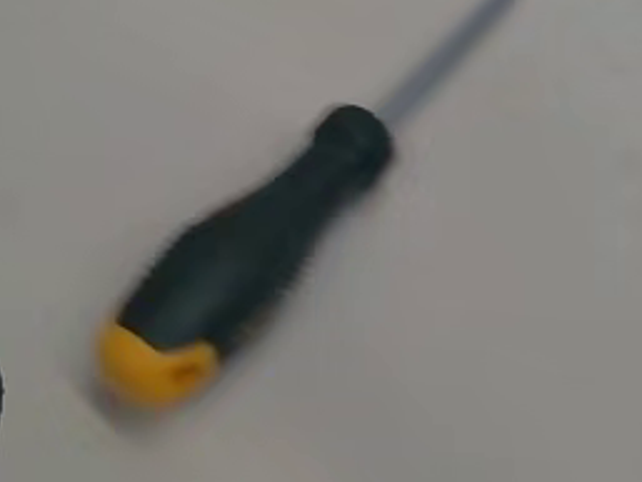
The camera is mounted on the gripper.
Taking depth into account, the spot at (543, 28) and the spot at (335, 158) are 3.3 inches apart.
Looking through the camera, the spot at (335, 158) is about 8.7 inches away.
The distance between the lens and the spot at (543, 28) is 10.6 inches.
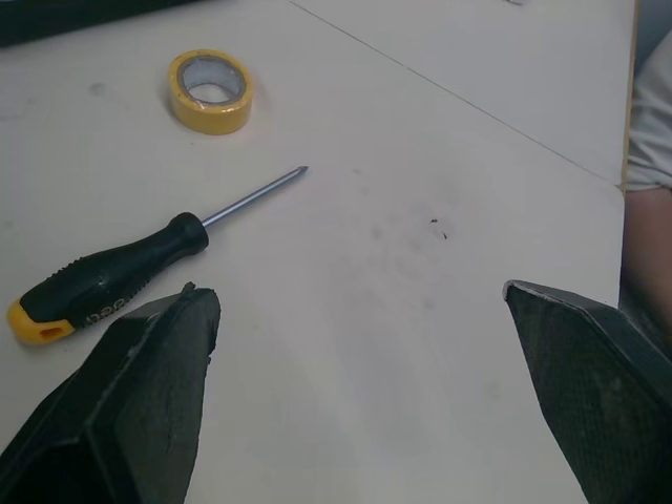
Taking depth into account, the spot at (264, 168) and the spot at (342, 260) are 2.7 inches apart.
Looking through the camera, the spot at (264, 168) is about 9.3 inches away.
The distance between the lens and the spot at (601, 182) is 13.0 inches.
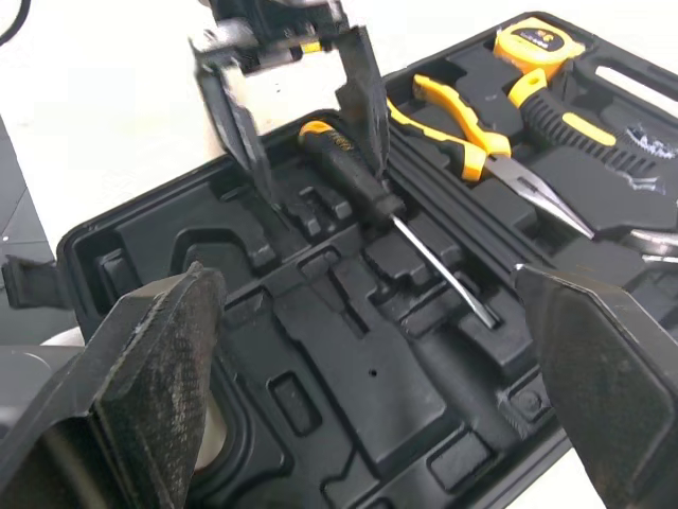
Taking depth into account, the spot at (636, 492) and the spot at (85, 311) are 8.7 inches apart.
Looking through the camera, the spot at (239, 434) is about 6.8 inches away.
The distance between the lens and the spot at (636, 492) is 2.4 inches.
